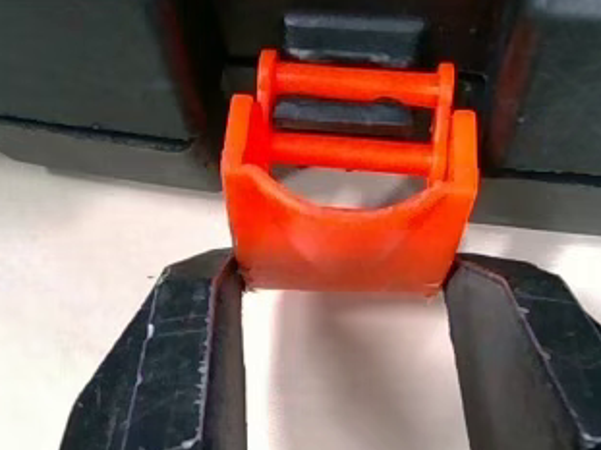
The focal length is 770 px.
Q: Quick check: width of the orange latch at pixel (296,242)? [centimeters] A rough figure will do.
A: Best guess: 3 centimeters.
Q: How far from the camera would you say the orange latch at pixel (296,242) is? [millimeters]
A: About 98 millimeters from the camera.
